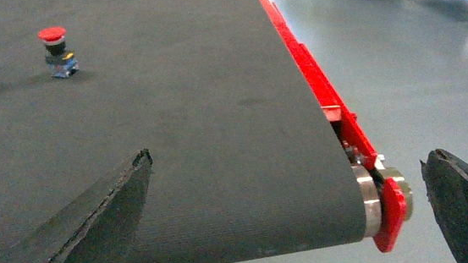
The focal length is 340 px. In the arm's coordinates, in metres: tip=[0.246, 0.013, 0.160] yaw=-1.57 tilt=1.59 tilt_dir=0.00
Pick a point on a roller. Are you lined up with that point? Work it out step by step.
Roller: pixel (371, 197)
Where the gripper would land if it went straight down: below the picture
Error right in the picture ≈ 0.121 m
Error up in the picture ≈ 0.197 m
Picture right, in the arm's axes = (cos(yaw), sin(yaw)) = (cos(-1.57), sin(-1.57)) = (0.001, -1.000)
Picture up, in the arm's axes = (-sin(yaw), cos(yaw)) = (1.000, 0.001)
Move = error right · picture right + error up · picture up = 0.121 · (0.001, -1.000) + 0.197 · (1.000, 0.001) = (0.197, -0.121) m
Target = tip + move = (0.246, 0.013) + (0.197, -0.121) = (0.443, -0.108) m
Length of the move = √(0.197² + (-0.121)²) = 0.231 m
Lined up (within 0.02 m)? 0.231 ≥ 0.02, so no
